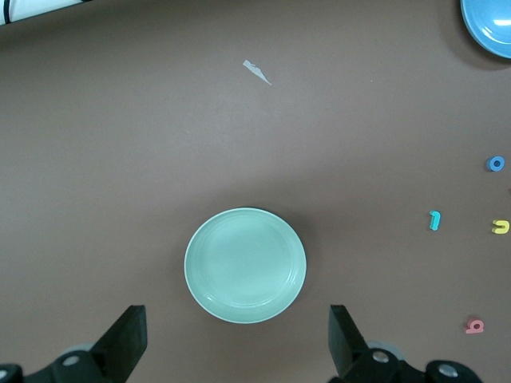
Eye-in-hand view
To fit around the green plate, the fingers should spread 198 mm.
